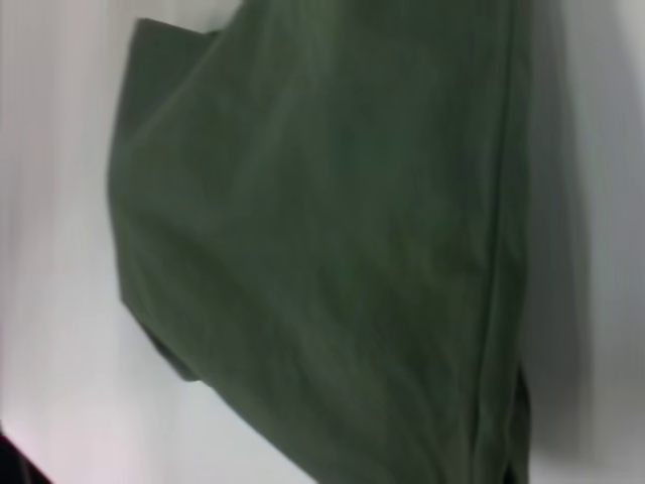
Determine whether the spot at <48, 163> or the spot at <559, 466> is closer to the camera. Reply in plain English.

Of the spot at <48, 163> and the spot at <559, 466>, the one in front from the camera's view is the spot at <559, 466>.

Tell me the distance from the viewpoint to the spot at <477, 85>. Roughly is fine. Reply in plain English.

The scene depth at the spot at <477, 85> is 237 mm.

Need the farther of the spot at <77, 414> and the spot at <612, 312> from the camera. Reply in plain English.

Between the spot at <77, 414> and the spot at <612, 312>, the object deeper in the scene is the spot at <77, 414>.

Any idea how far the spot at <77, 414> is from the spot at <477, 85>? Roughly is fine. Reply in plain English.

Straight-line distance, the spot at <77, 414> to the spot at <477, 85>: 499 mm.

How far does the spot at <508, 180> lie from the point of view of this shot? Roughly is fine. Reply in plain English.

The photo places the spot at <508, 180> at a depth of 230 mm.

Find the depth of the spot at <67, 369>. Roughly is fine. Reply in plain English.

The distance from the camera to the spot at <67, 369> is 596 mm.

